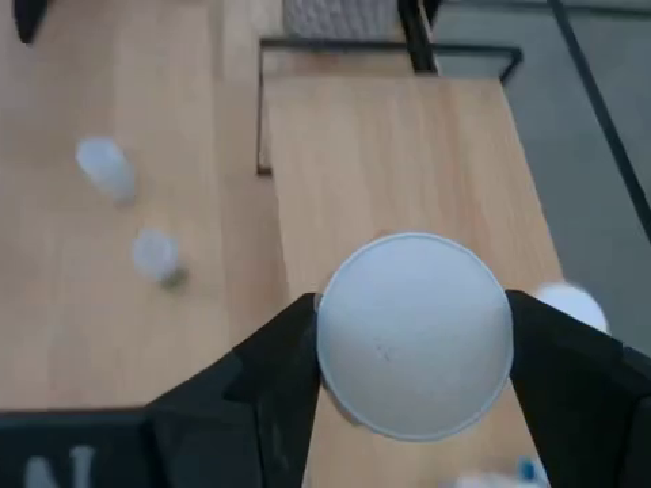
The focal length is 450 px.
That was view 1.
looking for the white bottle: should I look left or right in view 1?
left
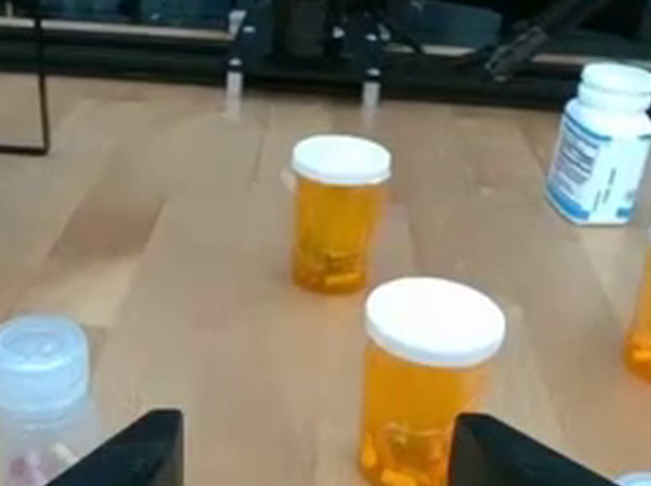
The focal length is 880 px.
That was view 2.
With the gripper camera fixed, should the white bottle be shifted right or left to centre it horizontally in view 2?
left
